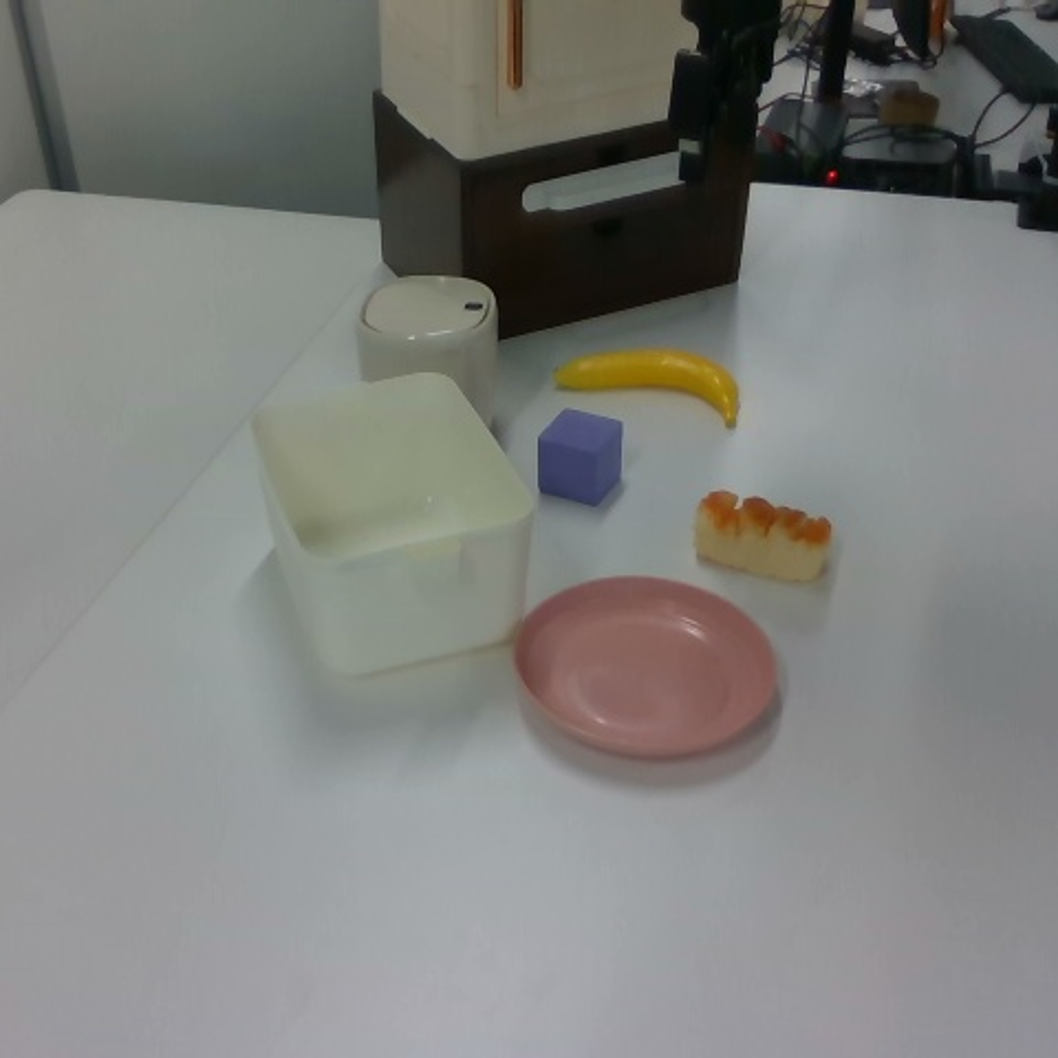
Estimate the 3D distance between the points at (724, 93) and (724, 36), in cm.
4.1
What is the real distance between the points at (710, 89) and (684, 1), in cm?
6.9
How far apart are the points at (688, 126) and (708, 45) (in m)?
0.061
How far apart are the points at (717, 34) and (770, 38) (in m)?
0.102
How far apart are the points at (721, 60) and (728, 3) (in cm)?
4.2
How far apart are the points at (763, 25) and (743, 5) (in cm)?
2.5
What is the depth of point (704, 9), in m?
1.000
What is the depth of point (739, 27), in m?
0.998
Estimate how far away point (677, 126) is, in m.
1.020
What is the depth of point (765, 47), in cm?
108.4
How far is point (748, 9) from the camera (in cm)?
99.0
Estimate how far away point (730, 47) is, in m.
1.021
